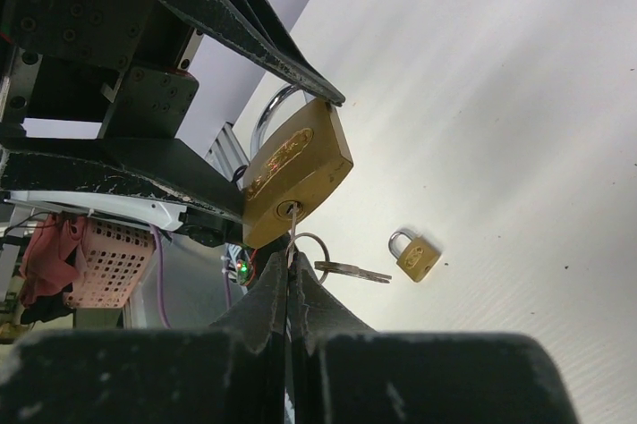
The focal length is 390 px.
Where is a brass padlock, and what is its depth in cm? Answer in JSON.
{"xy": [301, 165], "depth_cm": 17.4}
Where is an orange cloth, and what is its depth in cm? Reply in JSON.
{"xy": [46, 272], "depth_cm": 84.0}
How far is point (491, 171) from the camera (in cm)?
37.1
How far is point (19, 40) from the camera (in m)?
0.138
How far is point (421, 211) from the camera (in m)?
0.419
